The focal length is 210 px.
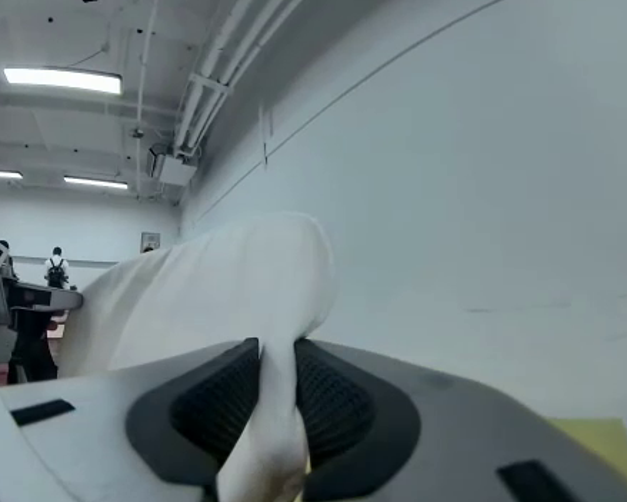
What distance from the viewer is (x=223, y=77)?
136.2cm

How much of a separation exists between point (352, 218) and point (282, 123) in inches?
41.46

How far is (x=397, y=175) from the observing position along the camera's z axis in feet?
2.85

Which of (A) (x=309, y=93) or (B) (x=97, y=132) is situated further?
(B) (x=97, y=132)

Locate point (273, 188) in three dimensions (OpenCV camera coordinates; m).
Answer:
(-0.300, -0.485, 1.600)

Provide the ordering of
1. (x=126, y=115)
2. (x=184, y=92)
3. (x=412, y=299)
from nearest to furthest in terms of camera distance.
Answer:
(x=412, y=299) < (x=184, y=92) < (x=126, y=115)

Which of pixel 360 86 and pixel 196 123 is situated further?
pixel 196 123

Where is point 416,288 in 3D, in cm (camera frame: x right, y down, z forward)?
(39.8, 14.4, 81.8)

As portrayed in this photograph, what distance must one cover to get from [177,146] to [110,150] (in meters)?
2.30

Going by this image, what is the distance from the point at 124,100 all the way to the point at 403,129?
12.069 feet

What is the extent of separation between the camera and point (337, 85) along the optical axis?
1091mm

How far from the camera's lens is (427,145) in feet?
2.51

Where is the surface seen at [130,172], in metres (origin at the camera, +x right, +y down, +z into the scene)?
(-4.175, -1.811, 3.733)

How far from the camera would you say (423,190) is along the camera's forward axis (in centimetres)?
79.2

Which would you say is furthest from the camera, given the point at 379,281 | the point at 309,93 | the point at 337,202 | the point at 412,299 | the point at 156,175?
the point at 156,175

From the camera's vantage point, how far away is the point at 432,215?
2.531 feet

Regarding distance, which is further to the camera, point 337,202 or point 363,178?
point 337,202

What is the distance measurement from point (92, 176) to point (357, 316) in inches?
243.73

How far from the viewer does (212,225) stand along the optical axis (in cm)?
282.4

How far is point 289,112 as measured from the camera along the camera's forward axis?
145.6cm

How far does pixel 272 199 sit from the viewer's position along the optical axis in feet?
5.27

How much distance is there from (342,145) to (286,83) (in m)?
0.98

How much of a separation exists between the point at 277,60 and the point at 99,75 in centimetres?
168.8
